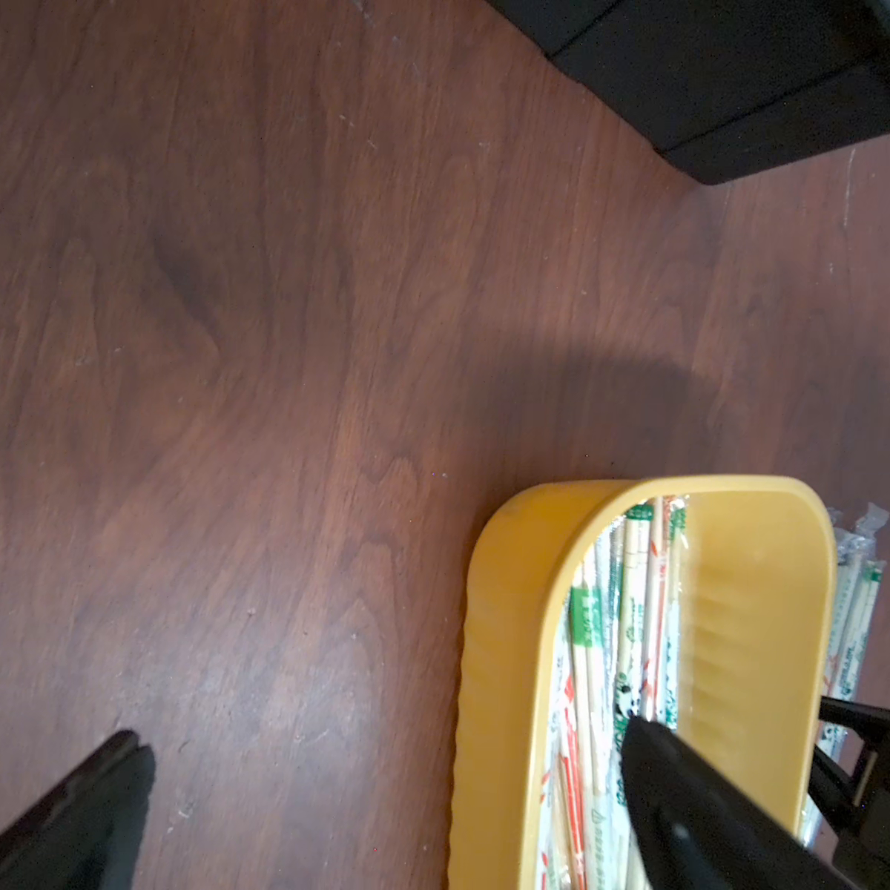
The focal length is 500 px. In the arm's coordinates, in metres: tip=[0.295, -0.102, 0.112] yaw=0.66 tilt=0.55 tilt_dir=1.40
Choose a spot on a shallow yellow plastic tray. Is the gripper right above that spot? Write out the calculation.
Shallow yellow plastic tray: pixel (756, 521)
Where the gripper would land: (282, 569)
Offset right in the image ≈ 0.213 m
Offset up in the image ≈ 0.005 m
Image right, in the arm's axes = (cos(yaw), sin(yaw)) = (cos(0.66), sin(0.66)) = (0.790, 0.613)
Image up, in the arm's axes = (-sin(yaw), cos(yaw)) = (-0.613, 0.790)
Move = offset right * image right + offset up * image up = 0.213 * (0.790, 0.613) + 0.005 * (-0.613, 0.790) = (0.165, 0.135) m
Goal = tip + move = (0.295, -0.102) + (0.165, 0.135) = (0.460, 0.033) m
Length of the move = sqrt(0.165^2 + 0.135^2) = 0.213 m
Lined up (within 0.02 m)? 0.213 >= 0.02, so no
